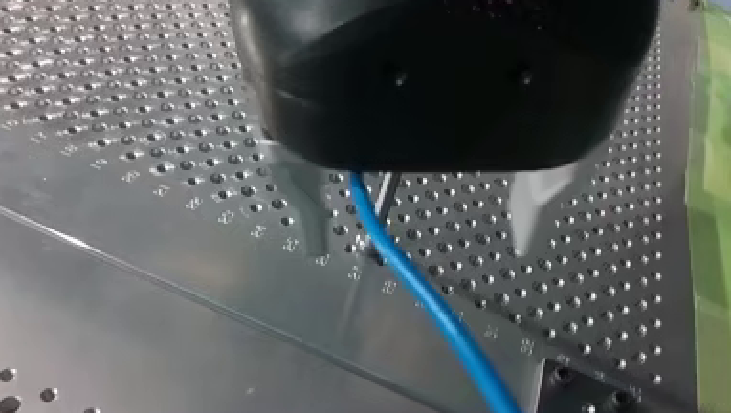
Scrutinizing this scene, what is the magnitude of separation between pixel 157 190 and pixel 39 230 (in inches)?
2.45

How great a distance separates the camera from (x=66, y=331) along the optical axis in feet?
0.862

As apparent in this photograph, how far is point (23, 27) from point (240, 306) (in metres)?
0.276

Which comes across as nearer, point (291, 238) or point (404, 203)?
point (291, 238)

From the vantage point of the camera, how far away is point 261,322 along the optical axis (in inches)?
11.27

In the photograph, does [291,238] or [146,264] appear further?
[291,238]

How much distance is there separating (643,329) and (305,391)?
0.660 feet

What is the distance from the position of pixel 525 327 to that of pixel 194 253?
18.3 cm

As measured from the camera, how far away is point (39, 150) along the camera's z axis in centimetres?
33.7

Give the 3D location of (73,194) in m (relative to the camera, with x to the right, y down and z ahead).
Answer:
(-0.157, -0.007, 0.319)

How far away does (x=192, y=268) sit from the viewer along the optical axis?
0.300 meters

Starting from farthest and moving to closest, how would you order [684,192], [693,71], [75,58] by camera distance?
[693,71]
[684,192]
[75,58]

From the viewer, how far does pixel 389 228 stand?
1.140 ft

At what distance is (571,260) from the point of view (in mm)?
359

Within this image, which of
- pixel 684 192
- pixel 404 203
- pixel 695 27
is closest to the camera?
pixel 404 203

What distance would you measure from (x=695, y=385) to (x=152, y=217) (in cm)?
30.9

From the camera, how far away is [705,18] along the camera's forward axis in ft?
2.313

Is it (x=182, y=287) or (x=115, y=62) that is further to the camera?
(x=115, y=62)

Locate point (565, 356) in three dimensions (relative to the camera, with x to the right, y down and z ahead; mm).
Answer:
(107, 80, 308)

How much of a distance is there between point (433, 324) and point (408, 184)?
0.352 feet

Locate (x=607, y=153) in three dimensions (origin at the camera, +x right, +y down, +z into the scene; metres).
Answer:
(0.188, -0.041, 0.451)

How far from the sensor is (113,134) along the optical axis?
35.7 centimetres

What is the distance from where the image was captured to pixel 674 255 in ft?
1.256
